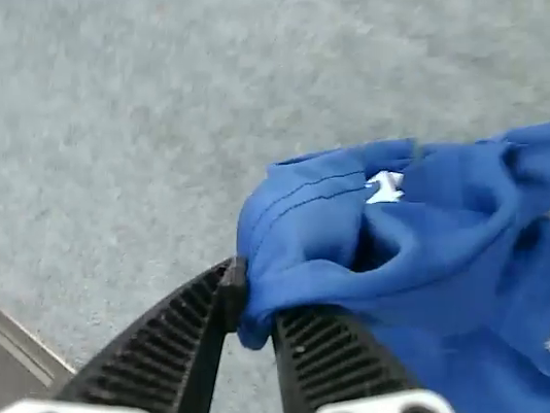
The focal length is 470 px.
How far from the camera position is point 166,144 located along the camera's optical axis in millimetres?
312

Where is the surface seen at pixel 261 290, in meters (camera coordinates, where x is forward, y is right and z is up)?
(0.117, -0.003, -0.021)

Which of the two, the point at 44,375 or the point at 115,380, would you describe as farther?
the point at 44,375

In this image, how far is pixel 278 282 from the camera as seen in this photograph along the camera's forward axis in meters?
0.115

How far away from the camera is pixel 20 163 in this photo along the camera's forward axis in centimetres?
33.4

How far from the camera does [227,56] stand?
30.7 cm

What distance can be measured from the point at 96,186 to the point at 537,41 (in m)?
0.289

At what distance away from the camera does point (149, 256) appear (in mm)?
310

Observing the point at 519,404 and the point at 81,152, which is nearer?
the point at 519,404

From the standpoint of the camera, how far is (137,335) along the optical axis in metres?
0.099

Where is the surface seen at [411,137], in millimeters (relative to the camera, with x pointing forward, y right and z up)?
(281, 81, 41)

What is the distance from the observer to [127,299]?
1.023ft

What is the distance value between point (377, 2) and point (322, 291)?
0.236m

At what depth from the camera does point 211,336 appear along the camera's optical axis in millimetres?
109

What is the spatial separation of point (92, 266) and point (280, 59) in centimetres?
18.7

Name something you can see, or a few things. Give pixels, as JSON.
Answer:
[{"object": "blue shirt", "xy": [433, 248]}]

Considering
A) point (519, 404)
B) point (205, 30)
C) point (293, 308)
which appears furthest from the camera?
point (205, 30)

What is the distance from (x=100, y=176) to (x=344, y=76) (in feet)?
0.579
